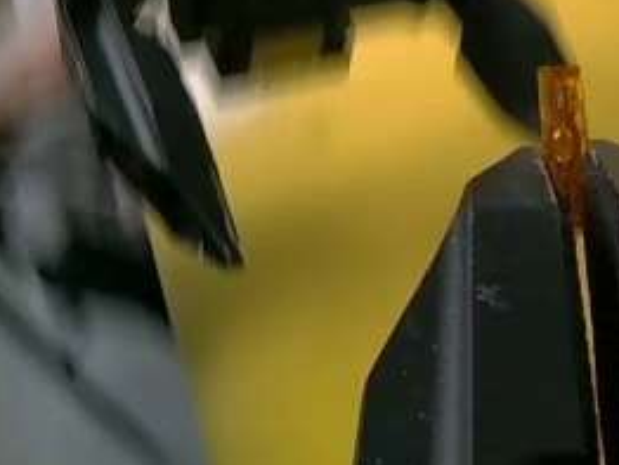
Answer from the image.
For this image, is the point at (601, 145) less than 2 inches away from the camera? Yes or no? No
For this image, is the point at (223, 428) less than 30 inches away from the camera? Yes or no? Yes
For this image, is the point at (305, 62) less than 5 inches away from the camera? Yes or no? No
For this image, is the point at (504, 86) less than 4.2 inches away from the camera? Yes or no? No
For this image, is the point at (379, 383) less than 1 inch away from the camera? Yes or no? No
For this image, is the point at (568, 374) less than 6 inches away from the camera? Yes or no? Yes
